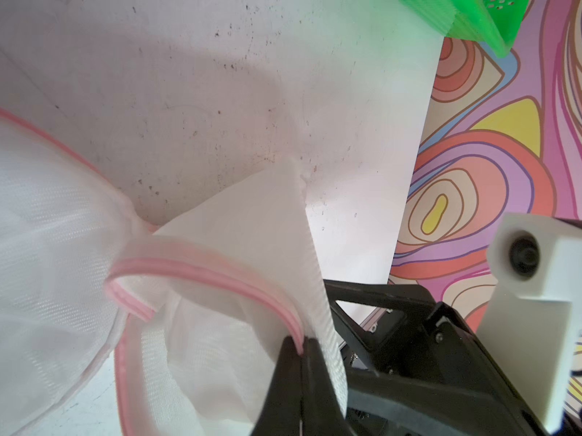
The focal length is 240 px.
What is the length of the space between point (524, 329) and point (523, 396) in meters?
0.03

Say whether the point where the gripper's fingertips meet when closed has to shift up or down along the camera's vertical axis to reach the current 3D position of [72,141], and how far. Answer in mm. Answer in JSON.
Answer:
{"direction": "up", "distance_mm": 83}

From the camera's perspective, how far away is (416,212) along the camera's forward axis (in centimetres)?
56.7

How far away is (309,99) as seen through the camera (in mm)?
223

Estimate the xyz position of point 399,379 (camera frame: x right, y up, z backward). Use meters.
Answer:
(0.050, -0.069, -0.111)

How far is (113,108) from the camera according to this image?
0.414ft

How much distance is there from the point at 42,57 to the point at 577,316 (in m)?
0.25

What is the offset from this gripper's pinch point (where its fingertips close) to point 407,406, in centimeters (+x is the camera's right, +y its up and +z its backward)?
(4.7, -2.7, -0.9)

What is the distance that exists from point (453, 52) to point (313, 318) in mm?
595

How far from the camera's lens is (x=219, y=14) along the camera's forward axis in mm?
149

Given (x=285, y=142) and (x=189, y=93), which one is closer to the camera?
(x=189, y=93)

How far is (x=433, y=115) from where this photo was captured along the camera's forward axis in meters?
0.51

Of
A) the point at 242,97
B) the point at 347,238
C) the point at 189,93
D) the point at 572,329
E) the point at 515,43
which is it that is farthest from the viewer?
the point at 515,43

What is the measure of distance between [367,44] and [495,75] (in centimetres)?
33.7

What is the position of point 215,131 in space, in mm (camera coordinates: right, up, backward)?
(-51, 55, -168)

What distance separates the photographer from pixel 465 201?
0.49m

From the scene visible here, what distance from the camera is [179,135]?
6.02 inches

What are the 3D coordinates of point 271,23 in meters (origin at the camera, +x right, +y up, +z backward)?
(-0.014, 0.131, -0.174)

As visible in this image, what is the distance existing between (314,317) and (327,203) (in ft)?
0.70

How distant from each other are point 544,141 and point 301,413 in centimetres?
56.4

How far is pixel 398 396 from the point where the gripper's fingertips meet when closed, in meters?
0.05

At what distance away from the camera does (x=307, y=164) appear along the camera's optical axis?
0.25 metres

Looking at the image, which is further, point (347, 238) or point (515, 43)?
point (515, 43)

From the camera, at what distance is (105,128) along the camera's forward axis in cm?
12.7

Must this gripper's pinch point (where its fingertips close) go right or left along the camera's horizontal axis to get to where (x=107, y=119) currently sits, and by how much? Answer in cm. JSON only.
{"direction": "left", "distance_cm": 9.6}

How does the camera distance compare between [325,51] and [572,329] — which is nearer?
[572,329]

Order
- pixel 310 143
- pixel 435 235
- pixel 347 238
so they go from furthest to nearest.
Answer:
pixel 435 235 > pixel 347 238 > pixel 310 143
